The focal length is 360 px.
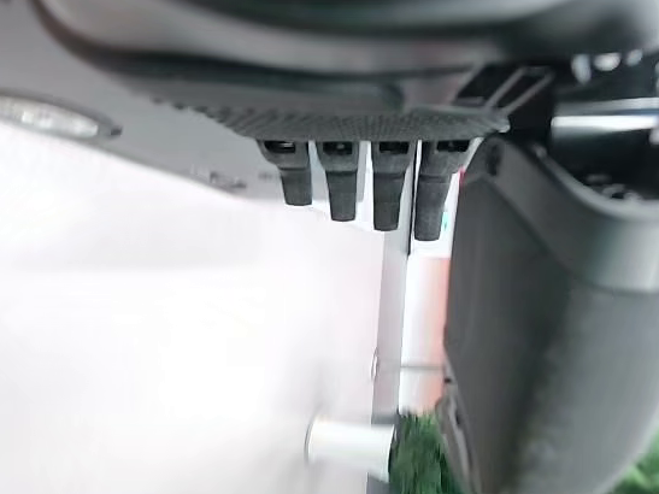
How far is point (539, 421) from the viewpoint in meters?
0.061

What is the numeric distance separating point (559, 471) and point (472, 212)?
50mm

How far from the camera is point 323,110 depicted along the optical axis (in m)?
0.063

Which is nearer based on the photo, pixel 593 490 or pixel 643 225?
pixel 643 225

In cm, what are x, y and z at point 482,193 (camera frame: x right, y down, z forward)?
(2.8, -1.0, 6.5)

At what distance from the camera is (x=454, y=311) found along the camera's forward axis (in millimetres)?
77

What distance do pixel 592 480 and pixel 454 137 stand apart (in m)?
0.070

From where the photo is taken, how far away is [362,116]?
66mm

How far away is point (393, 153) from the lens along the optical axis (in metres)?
0.114

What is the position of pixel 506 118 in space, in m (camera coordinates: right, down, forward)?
(0.030, -0.022, 0.061)

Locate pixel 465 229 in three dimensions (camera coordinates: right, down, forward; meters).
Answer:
(0.027, -0.004, 0.071)

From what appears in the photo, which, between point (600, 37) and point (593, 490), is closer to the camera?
point (600, 37)

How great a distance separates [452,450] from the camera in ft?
0.270

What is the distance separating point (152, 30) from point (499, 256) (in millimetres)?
62

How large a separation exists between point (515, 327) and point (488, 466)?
0.032 m

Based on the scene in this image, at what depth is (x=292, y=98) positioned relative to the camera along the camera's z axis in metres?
0.060

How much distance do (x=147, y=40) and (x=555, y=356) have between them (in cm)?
7.6

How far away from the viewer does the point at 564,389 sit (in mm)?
57

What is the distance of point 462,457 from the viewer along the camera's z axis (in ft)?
0.257
